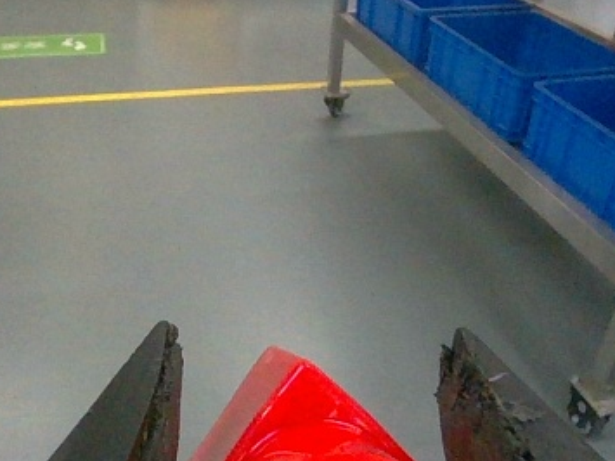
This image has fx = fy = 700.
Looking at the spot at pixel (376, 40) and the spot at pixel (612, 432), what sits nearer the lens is the spot at pixel (612, 432).
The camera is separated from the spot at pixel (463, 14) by 1.9 meters.
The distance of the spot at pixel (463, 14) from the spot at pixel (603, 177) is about 0.8 meters.
